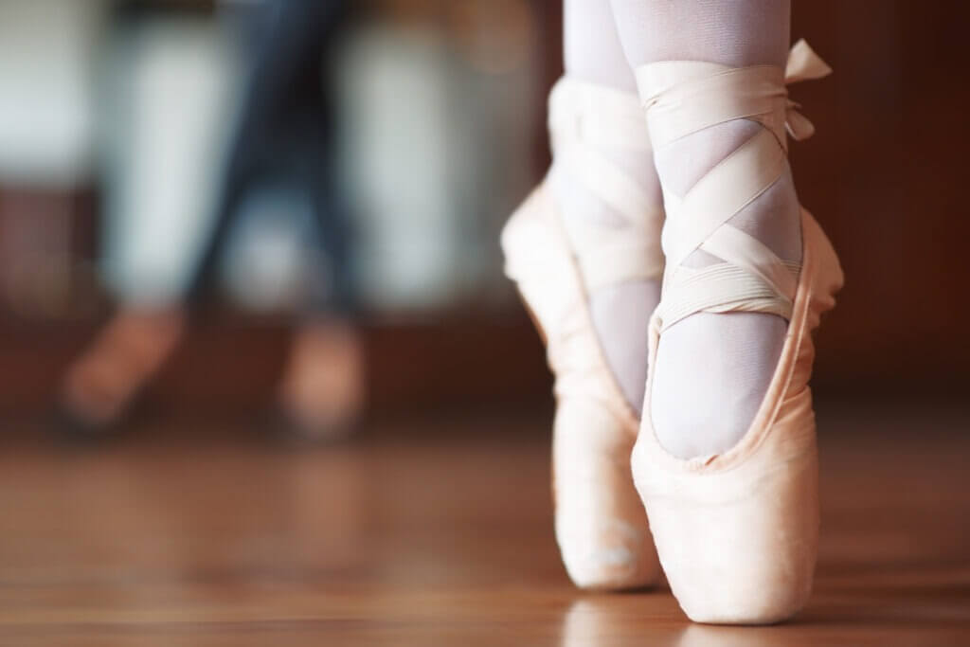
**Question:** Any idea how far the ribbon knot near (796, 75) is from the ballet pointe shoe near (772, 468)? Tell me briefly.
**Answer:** Close to 0.210 m.

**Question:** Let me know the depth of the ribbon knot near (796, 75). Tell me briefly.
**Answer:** Approximately 0.917 m.

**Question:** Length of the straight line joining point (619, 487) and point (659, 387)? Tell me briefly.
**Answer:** It's about 0.097 m.

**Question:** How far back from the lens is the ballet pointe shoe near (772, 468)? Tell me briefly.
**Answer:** Approximately 0.819 m.

